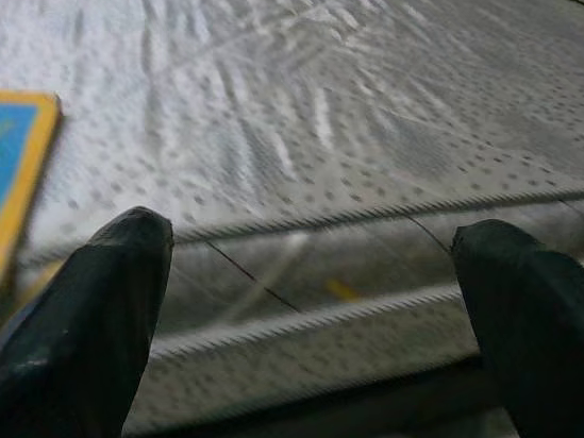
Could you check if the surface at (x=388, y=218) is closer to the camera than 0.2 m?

no

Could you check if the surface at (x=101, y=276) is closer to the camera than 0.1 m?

yes

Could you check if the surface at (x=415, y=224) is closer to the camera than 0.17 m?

no

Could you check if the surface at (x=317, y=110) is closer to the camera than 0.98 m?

yes

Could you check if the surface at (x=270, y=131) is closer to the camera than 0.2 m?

no

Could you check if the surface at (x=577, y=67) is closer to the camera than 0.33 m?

no

